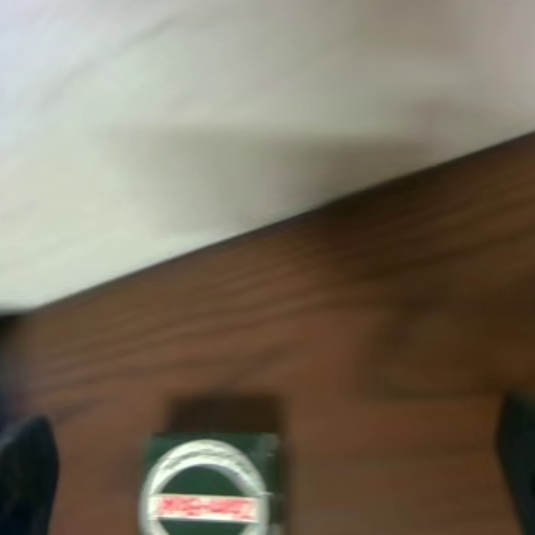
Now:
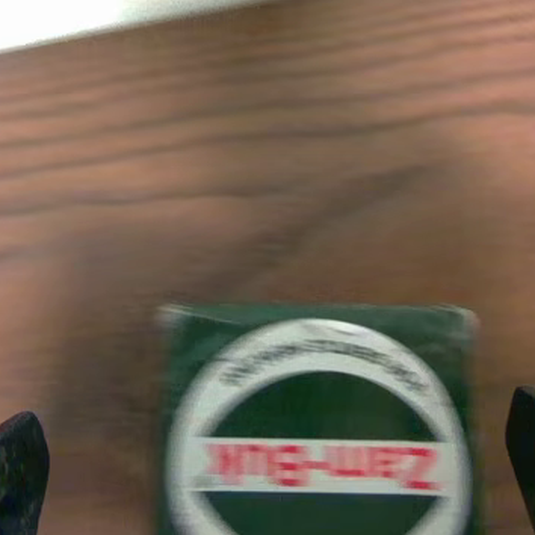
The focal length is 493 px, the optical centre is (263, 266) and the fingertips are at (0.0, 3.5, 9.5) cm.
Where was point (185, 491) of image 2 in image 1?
[149, 517]
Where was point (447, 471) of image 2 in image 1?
[258, 511]
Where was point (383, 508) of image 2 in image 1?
[230, 530]
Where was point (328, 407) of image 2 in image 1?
[208, 480]
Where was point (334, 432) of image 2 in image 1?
[210, 492]
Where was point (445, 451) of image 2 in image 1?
[258, 501]
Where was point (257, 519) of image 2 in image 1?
[178, 530]
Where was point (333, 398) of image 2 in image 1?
[210, 476]
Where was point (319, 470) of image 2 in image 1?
[204, 509]
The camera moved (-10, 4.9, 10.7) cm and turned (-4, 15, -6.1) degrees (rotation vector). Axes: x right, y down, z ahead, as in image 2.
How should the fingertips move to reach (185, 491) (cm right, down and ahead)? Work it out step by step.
Same point in image 1: (149, 517)
Lens distortion: small
With the camera's turn undone = (149, 517) rotated by (4, -15, 6.1) degrees = (-20, 478)
Disparity in x = -20 - 185 = -205 px
Pixels from centre = -20 - 263 = -283 px
Depth = (focal length · move right - pixels from centre · move ahead) / disparity = (493 · (-10) - (-283) · 10.7) / (-205) = (-4930 - (-3028.1)) / (-205) = -1901.9 / (-205) = 9.3 cm
Right of the camera = (x - centre x) · depth / focal length = (185 - 263) · 9.3 / 493 = -1.5 cm
Down from the camera = (y - centre y) · depth / focal length = (491 - 266) · 9.3 / 493 = 4.2 cm
Offset = (right, down, depth) - fingertips = (-1.5, 4.2, 9.3) - (0.0, 3.5, 9.5) = (-1.5, 0.7, -0.2) cm
If I closed now, would that point be between the fingertips? yes
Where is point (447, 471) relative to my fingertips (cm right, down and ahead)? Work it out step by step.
Same point in image 1: (258, 511)
Lens distortion: small
With the camera's turn undone = (258, 511) rotated by (4, -15, 6.1) degrees = (103, 470)
Disparity in x = 103 - 447 = -344 px
Pixels from centre = 103 - 263 = -160 px
Depth = (focal length · move right - pixels from centre · move ahead) / disparity = (493 · (-10) - (-160) · 10.7) / (-344) = (-4930 - (-1712)) / (-344) = -3218 / (-344) = 9.4 cm
Right of the camera = (x - centre x) · depth / focal length = (447 - 263) · 9.4 / 493 = 3.5 cm
Down from the camera = (y - centre y) · depth / focal length = (471 - 266) · 9.4 / 493 = 3.9 cm
Offset = (right, down, depth) - fingertips = (3.5, 3.9, 9.4) - (0.0, 3.5, 9.5) = (3.5, 0.4, -0.1) cm
If I closed now, would that point be between the fingertips? maybe
